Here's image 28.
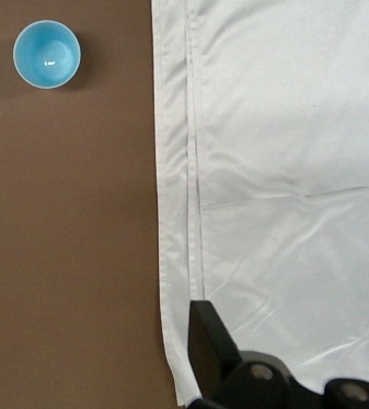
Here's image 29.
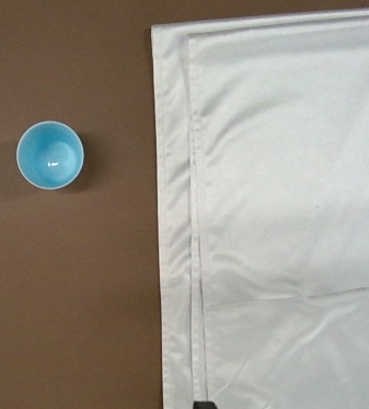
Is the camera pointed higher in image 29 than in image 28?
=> yes
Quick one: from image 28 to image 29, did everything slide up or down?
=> down
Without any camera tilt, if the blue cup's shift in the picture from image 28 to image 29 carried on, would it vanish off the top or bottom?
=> bottom
